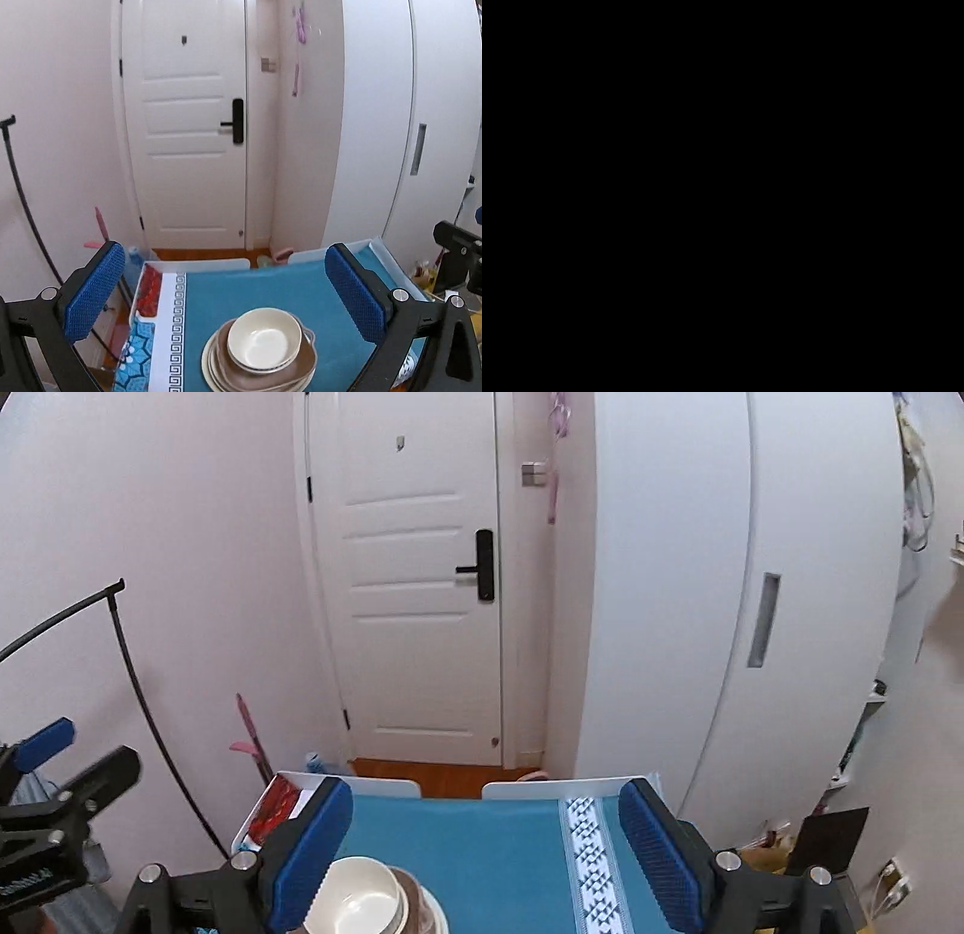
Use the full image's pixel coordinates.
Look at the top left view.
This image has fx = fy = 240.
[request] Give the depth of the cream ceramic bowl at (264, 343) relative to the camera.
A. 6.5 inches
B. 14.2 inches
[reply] B.
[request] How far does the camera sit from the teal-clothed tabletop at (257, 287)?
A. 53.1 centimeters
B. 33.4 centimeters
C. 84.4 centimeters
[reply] A.
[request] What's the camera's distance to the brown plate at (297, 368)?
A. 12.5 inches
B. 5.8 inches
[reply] A.
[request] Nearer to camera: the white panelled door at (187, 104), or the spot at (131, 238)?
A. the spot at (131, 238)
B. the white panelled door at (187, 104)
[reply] B.
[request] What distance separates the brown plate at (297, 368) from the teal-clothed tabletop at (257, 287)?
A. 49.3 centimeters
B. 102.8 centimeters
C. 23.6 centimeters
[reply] C.
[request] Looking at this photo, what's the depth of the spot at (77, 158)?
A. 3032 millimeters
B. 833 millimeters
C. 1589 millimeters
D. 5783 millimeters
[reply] B.
